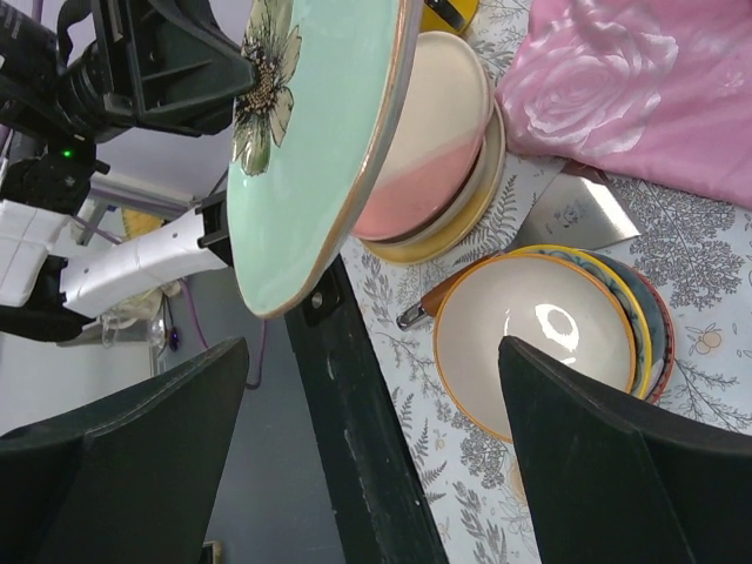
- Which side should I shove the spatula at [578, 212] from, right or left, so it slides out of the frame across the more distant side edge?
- right
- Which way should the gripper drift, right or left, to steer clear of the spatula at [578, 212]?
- left
